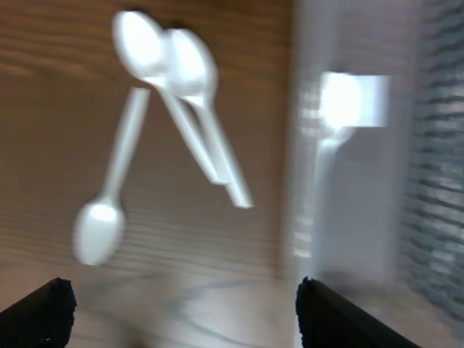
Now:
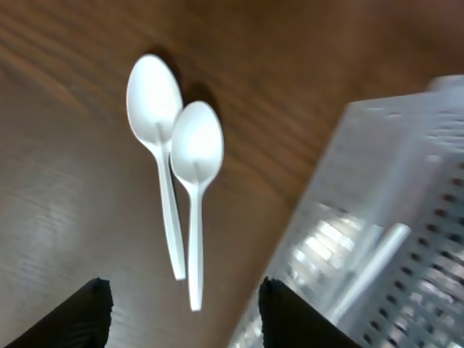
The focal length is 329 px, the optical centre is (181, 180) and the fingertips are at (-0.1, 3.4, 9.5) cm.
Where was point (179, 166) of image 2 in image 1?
[181, 87]
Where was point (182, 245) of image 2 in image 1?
[211, 154]
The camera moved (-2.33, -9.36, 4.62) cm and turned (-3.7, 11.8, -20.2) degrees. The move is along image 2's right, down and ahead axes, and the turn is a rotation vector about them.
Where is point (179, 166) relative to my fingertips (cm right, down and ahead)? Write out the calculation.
In image 1: (181, 87)
Lens distortion: small
Corrected for the turn = (181, 87) rotated by (3.7, -11.8, 20.2) degrees = (150, 57)
Parallax in y = 57 - 166 = -109 px
Pixels from centre = 57 - 180 = -123 px
Depth = (focal length * move down - pixels from centre * move ahead) / parallax = (329 * (-9.36) - (-123) * 4.62) / (-109) = (-3079.44 - (-568.26)) / (-109) = -2511.18 / (-109) = 23.0 cm
Right of the camera = (x - centre x) * depth / focal length = (179 - 181) * 23.0 / 329 = -0.1 cm
Down from the camera = (y - centre y) * depth / focal length = (166 - 180) * 23.0 / 329 = -1.0 cm
Offset = (right, down, depth) - fingertips = (-0.1, -1.0, 23.0) - (-0.1, 3.4, 9.5) = (0.0, -4.4, 13.5) cm
Between the fingers? no
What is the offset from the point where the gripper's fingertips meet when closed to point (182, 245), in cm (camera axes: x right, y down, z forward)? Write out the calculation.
In image 1: (211, 154)
Lens distortion: small
Corrected for the turn = (211, 154) rotated by (3.7, -11.8, 20.2) degrees = (155, 133)
Parallax in y = 133 - 245 = -112 px
Pixels from centre = 133 - 180 = -47 px
Depth = (focal length * move down - pixels from centre * move ahead) / parallax = (329 * (-9.36) - (-47) * 4.62) / (-112) = (-3079.44 - (-217.14)) / (-112) = -2862.3 / (-112) = 25.6 cm
Right of the camera = (x - centre x) * depth / focal length = (182 - 181) * 25.6 / 329 = 0.1 cm
Down from the camera = (y - centre y) * depth / focal length = (245 - 180) * 25.6 / 329 = 5.1 cm
Offset = (right, down, depth) - fingertips = (0.1, 5.1, 25.6) - (-0.1, 3.4, 9.5) = (0.2, 1.7, 16.1) cm
Between the fingers? no
